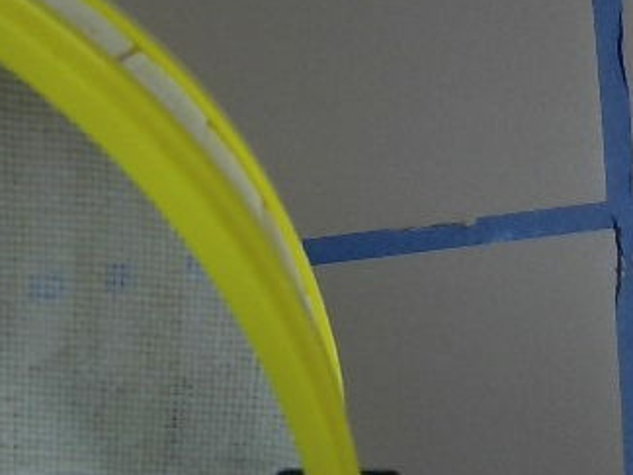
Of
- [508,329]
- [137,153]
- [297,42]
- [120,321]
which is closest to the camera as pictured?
[137,153]

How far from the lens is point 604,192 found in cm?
31.7

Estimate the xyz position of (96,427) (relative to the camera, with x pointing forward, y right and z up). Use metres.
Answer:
(0.170, -0.041, -0.036)

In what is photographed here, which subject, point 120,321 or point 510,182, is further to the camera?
point 510,182

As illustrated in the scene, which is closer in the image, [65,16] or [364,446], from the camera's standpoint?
[65,16]

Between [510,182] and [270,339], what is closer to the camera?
[270,339]

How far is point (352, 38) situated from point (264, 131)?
43 millimetres

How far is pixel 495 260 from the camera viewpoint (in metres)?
0.320

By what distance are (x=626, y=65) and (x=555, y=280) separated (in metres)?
0.078

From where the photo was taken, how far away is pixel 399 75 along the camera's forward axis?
0.991 feet

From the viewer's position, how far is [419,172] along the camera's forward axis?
0.310m

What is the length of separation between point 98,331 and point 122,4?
16.0 cm

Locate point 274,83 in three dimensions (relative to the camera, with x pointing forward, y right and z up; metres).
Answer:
(0.300, -0.014, 0.052)

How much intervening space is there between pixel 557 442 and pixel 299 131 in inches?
5.89

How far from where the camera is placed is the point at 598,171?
0.315 metres

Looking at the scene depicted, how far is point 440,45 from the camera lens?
0.986ft

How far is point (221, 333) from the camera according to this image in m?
0.158

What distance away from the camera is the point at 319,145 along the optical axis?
1.004 ft

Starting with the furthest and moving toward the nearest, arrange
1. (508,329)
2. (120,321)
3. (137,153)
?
(508,329) → (120,321) → (137,153)

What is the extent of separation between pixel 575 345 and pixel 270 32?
15.5 cm

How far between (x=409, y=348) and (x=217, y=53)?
0.407 feet

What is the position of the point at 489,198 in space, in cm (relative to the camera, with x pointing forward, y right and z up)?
(31.4, 6.0, 1.4)

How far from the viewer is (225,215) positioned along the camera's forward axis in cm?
11.2
